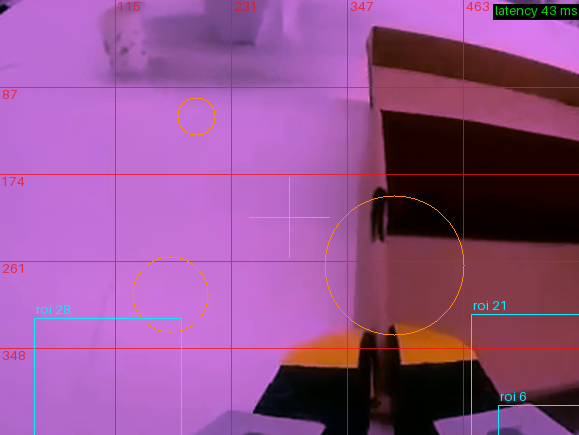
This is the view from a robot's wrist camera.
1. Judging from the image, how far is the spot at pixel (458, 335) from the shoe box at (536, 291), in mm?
Approx. 72mm.
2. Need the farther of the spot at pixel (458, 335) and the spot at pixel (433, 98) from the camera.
The spot at pixel (433, 98).
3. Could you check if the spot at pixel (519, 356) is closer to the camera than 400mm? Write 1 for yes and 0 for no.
1
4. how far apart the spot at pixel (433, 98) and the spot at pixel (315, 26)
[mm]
Approx. 335mm.
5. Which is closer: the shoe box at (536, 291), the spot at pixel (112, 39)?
The shoe box at (536, 291).
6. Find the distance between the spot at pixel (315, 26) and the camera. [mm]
Approx. 468mm.
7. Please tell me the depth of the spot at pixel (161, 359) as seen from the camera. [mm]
Approx. 189mm.
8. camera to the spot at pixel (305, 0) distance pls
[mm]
Approx. 553mm.
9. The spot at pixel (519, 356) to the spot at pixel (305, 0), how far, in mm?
Approx. 639mm.
